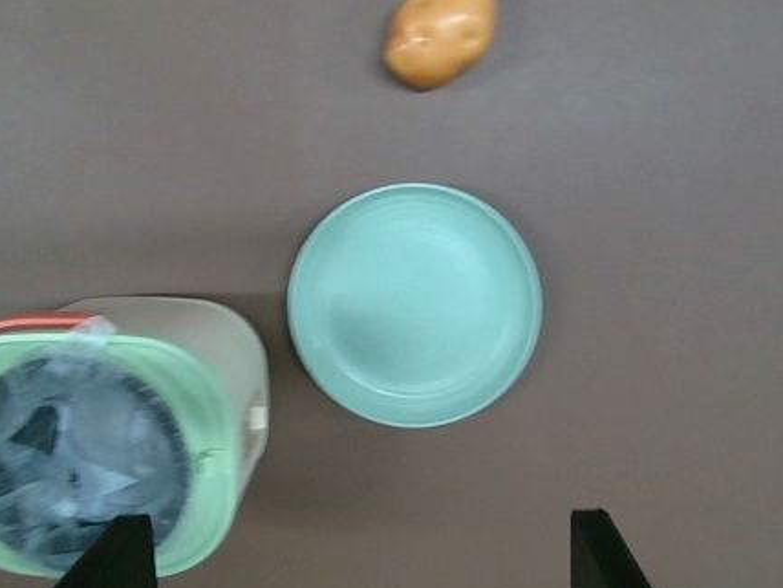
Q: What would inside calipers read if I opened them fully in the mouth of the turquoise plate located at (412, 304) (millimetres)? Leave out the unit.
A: 190
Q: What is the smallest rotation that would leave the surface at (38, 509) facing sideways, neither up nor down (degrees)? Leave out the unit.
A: 87
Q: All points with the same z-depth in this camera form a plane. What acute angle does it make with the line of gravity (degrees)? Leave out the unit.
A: 78
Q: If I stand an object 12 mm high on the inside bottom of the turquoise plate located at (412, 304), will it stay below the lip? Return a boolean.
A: true
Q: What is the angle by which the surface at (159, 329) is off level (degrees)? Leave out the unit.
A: 88
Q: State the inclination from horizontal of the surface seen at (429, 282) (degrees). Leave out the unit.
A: 0
